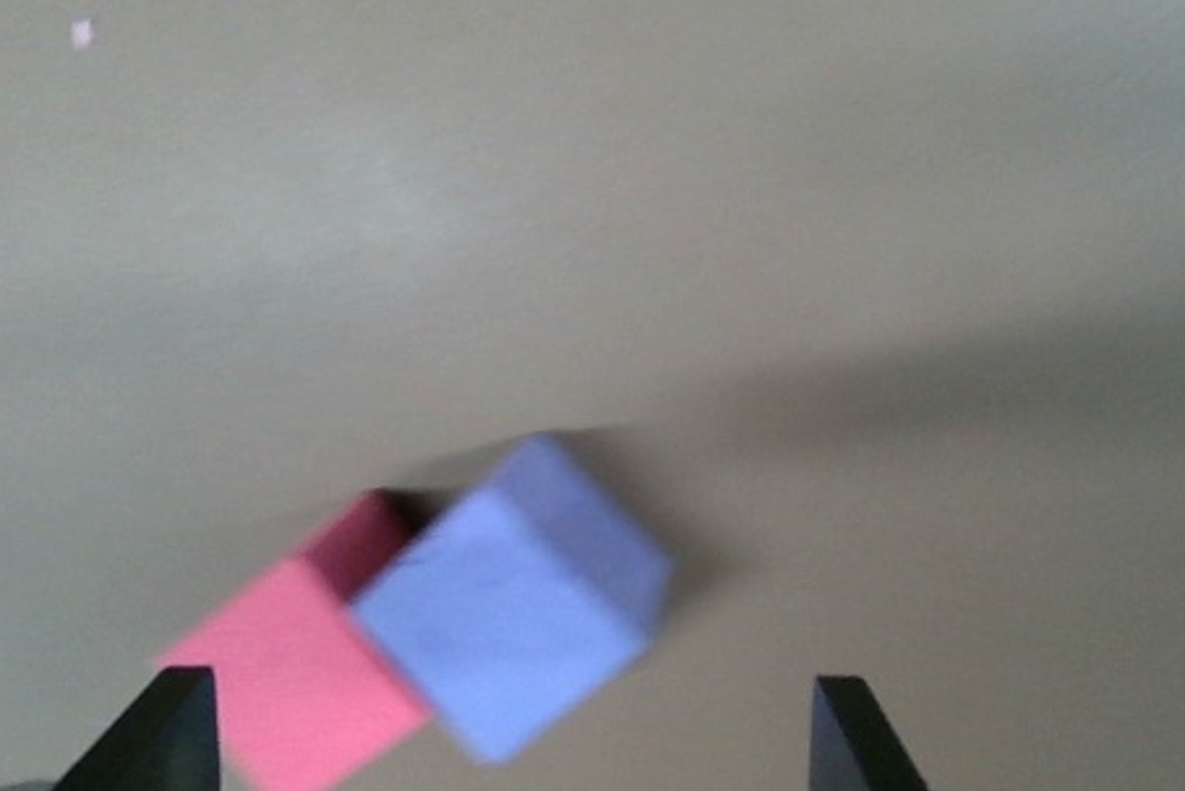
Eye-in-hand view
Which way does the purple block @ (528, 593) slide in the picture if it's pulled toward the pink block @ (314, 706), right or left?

left

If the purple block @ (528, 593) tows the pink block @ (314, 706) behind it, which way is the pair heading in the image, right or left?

right

